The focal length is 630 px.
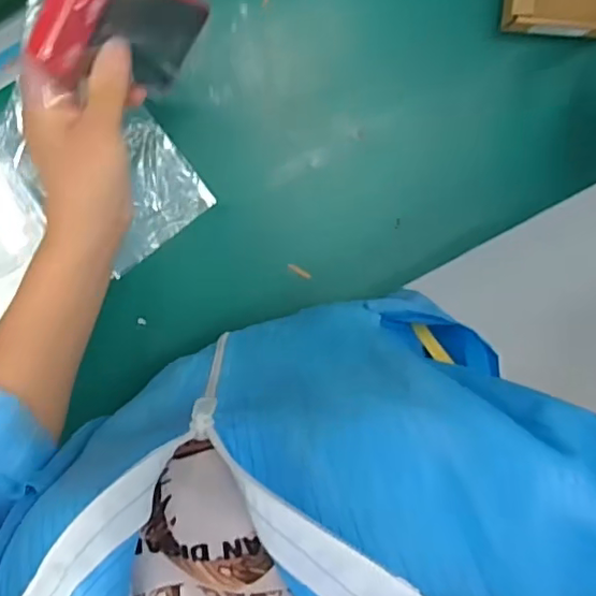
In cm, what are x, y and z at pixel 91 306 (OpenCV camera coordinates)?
(-12.1, 0.5, 34.9)

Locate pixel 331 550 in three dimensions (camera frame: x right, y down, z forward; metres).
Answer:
(0.008, 0.075, 0.197)

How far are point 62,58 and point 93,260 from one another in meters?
0.110

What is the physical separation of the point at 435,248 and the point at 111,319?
0.876 feet

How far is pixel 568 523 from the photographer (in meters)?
0.222

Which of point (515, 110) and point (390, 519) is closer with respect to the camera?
point (390, 519)

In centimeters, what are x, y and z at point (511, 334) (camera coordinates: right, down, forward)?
(27.8, 4.7, 94.0)

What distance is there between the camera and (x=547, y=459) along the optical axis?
0.244 meters

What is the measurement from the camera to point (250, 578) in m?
0.211

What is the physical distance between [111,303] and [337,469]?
306mm

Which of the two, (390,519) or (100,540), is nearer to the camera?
(100,540)

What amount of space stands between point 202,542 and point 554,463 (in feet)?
0.409

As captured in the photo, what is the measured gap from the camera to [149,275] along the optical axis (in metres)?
0.497

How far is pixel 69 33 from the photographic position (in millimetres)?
296

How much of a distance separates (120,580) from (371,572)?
74 mm

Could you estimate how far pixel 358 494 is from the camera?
230 millimetres

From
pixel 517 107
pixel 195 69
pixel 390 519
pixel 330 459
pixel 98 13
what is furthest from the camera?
pixel 517 107

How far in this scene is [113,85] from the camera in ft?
1.064

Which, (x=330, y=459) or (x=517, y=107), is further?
(x=517, y=107)

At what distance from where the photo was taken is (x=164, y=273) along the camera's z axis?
1.640 ft

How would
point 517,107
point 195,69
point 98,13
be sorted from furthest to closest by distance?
point 517,107
point 195,69
point 98,13

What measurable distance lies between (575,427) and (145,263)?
32.8cm

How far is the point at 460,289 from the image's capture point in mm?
974
